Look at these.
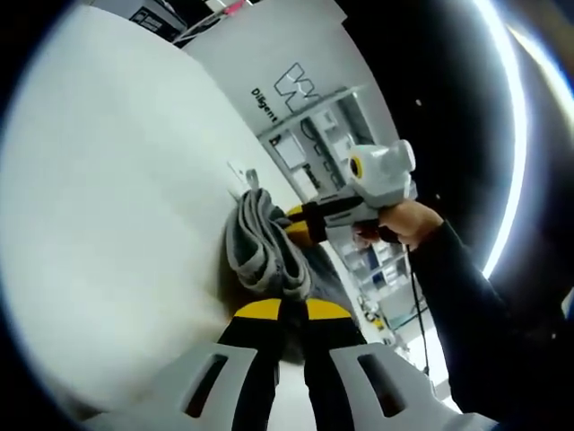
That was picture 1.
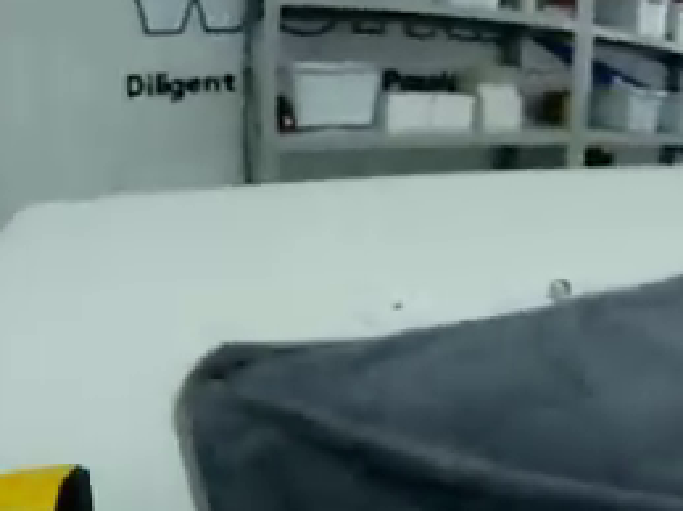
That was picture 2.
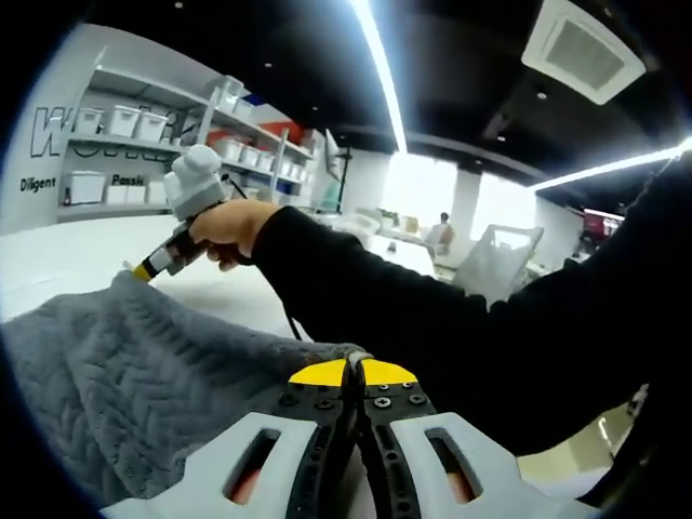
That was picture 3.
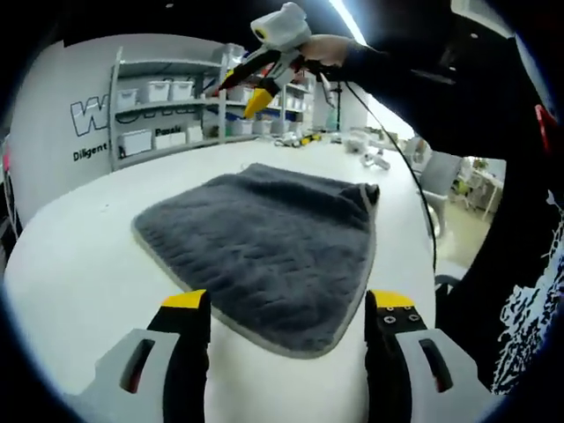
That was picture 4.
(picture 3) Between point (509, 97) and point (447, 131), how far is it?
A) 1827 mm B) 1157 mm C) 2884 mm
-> A
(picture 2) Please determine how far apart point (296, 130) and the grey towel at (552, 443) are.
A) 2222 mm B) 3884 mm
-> A
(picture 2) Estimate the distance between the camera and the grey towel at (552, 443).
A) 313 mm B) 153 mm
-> A
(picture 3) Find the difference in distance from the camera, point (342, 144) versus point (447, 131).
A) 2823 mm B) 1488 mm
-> B
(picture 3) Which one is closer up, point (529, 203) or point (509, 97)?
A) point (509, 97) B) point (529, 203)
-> A
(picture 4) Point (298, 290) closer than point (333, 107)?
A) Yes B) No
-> A
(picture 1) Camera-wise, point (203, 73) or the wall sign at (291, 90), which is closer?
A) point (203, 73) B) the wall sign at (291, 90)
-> A
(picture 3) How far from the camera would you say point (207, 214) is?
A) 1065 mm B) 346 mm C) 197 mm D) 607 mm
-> C
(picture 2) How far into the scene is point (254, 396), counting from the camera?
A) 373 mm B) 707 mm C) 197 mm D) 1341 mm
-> A
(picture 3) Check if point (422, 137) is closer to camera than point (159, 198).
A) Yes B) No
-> B
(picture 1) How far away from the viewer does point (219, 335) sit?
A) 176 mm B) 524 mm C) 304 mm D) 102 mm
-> D
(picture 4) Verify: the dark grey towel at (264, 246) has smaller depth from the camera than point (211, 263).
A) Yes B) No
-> B
